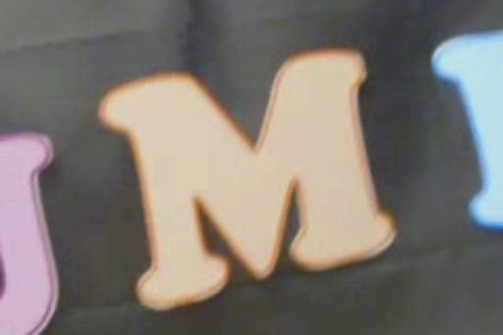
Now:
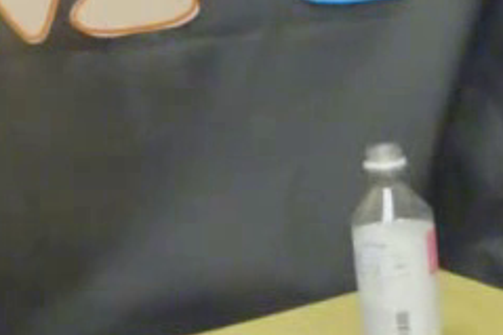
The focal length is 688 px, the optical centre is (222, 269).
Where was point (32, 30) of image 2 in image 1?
[260, 265]
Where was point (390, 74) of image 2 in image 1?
out of view
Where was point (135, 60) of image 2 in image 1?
[340, 279]
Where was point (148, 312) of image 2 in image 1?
out of view
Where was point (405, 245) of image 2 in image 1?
out of view
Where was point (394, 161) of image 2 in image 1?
out of view
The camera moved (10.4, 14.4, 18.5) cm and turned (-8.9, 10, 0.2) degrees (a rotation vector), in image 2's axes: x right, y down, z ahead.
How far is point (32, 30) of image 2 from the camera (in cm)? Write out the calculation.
Same point in image 1: (260, 265)
Lens distortion: too large to triangulate
Depth ≈ 68.8 cm
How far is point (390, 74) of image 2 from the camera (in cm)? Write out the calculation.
Same point in image 1: out of view, so can't triangulate
Depth ≈ 81.2 cm
